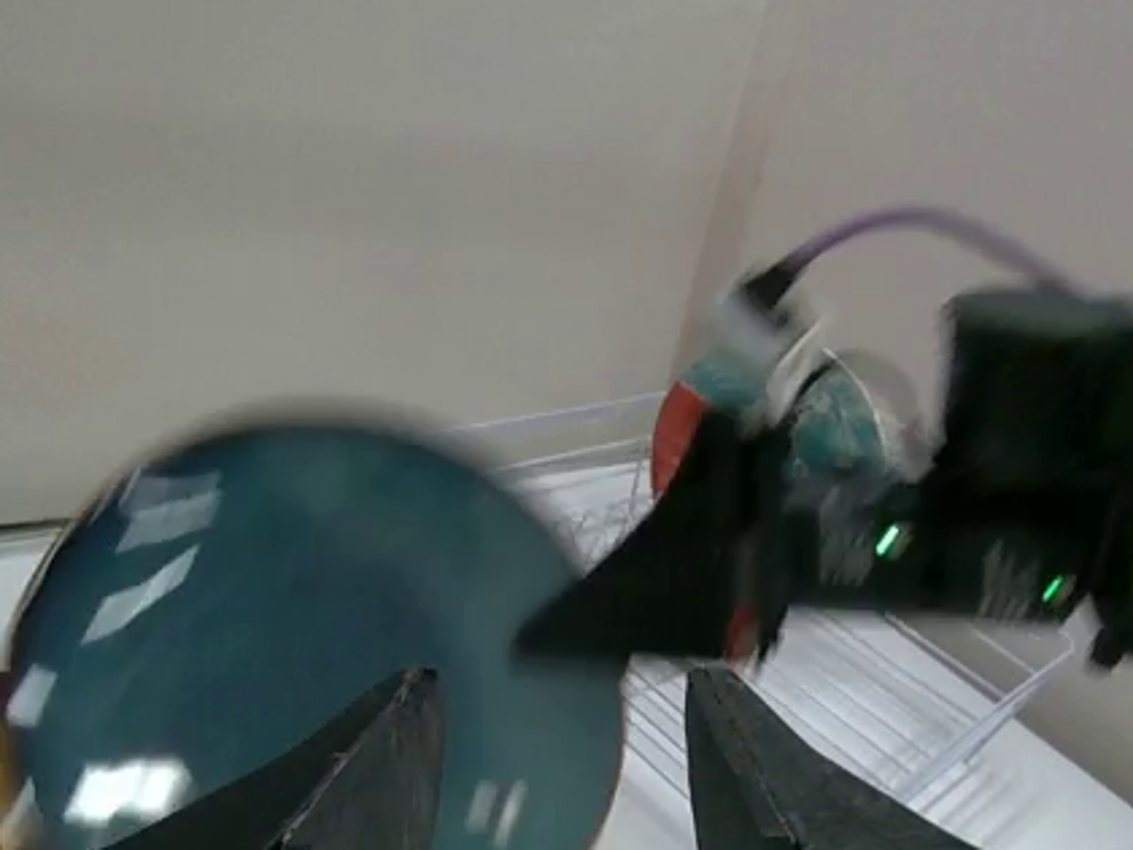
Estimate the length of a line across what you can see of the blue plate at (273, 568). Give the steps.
Real size ≈ 21.4 cm
Edge pixels: (37, 584), (616, 774)
Size in the image = √((616 − 37)² + (774 − 584)²) = 609 px
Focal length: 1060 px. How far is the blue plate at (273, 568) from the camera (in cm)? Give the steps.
Depth = focal length × real size / size in the image = 1060 × 21.4 / 609 = 37.2 cm
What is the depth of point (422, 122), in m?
0.77
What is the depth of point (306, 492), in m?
0.39
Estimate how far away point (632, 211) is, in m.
0.95
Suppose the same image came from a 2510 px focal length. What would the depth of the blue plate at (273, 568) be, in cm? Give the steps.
Depth = focal length × real size / size in the image = 2510 × 21.4 / 609 = 88.2 cm
